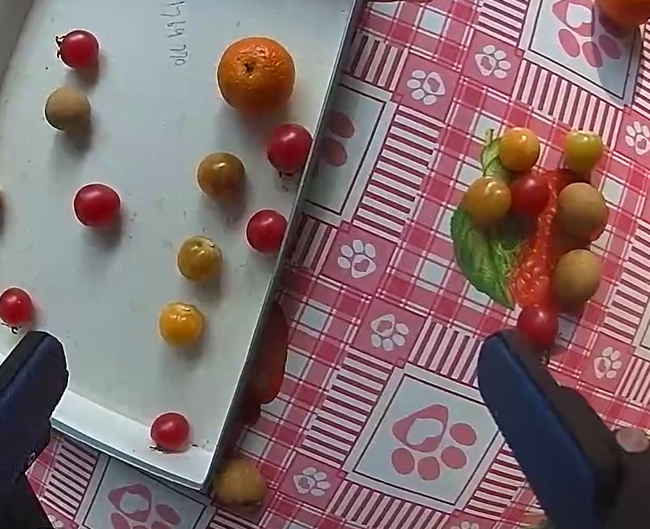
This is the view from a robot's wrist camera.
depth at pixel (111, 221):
9.5 inches.
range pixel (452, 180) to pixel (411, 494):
6.6 inches.
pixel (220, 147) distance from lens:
9.3 inches.
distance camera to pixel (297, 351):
9.7 inches.
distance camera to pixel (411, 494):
9.8 inches.
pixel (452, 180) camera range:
9.3 inches.
